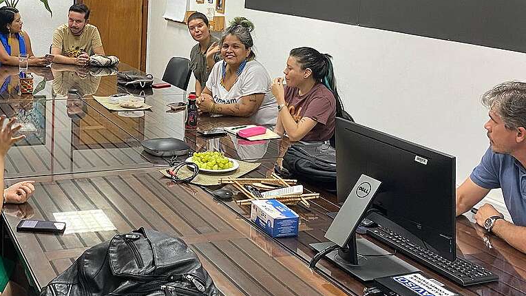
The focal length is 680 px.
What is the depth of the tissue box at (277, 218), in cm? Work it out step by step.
Edge pixels: (250, 218), (298, 218)
Actual size ≈ 16.5 cm
Apparent size = 298 − 250 = 48 px
Distance = focal length × actual size ÷ apparent size = 680 × 16.5 ÷ 48 = 233.8 cm
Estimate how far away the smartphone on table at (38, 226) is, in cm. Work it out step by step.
Edge pixels: (17, 225), (65, 228)
Actual size ≈ 16.3 cm
Apparent size = √((65 − 17)² + (228 − 225)²) = 48 px
Distance = focal length × actual size ÷ apparent size = 680 × 16.3 ÷ 48 = 230.9 cm
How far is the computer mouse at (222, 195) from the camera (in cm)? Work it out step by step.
Edge pixels: (210, 194), (233, 194)
Actual size ≈ 9.0 cm
Apparent size = 233 − 210 = 23 px
Distance = focal length × actual size ÷ apparent size = 680 × 9.0 ÷ 23 = 266.1 cm
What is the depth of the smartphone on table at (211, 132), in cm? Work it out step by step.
Edge pixels: (198, 134), (226, 131)
Actual size ≈ 14.7 cm
Apparent size = √((226 − 198)² + (134 − 131)²) = 28 px
Distance = focal length × actual size ÷ apparent size = 680 × 14.7 ÷ 28 = 357.0 cm
